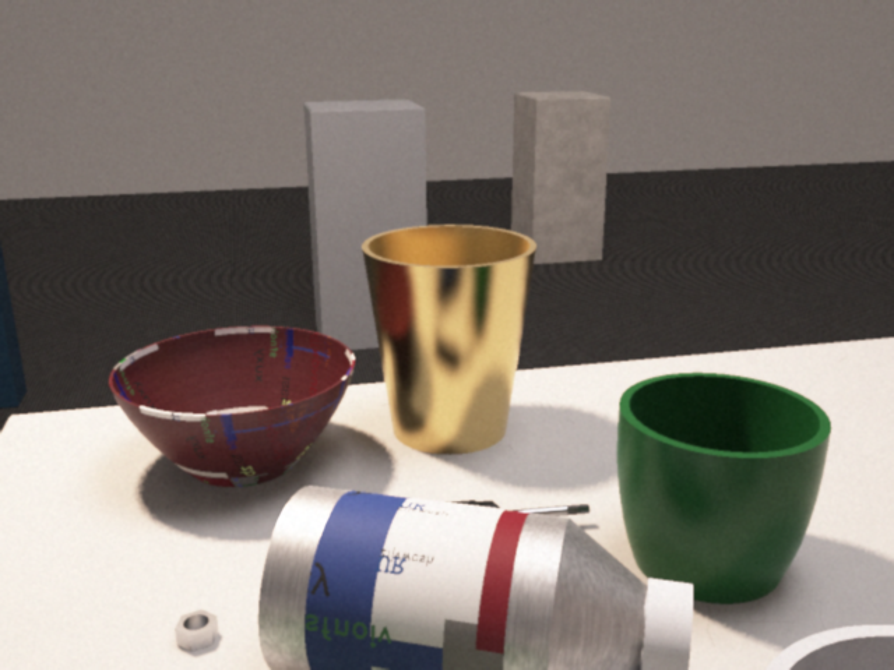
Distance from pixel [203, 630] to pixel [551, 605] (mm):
130
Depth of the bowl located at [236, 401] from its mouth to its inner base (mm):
43
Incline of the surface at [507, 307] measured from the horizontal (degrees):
82
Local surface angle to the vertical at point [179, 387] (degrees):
31
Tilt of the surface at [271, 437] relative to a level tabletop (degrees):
63
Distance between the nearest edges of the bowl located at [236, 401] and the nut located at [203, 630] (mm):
80
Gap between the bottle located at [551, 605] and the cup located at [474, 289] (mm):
118
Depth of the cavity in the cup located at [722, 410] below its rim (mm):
61
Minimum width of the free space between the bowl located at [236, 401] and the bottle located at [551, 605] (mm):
70
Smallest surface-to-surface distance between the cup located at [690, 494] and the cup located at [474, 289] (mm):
82
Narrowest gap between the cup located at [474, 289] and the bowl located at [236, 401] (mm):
15
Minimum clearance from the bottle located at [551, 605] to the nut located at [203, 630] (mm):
32
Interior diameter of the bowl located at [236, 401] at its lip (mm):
110
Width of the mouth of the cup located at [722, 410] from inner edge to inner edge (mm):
69
